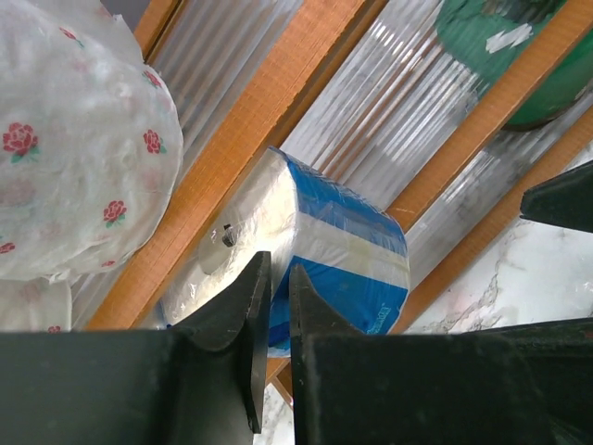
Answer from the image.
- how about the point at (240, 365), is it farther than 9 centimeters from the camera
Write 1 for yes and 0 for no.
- 0
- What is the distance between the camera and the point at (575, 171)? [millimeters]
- roughly 144 millimeters
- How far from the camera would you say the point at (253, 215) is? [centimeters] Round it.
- roughly 17 centimeters
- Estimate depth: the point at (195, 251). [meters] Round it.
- roughly 0.18 meters
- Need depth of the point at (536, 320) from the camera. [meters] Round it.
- roughly 0.34 meters
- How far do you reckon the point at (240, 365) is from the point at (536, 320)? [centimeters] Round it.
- roughly 37 centimeters
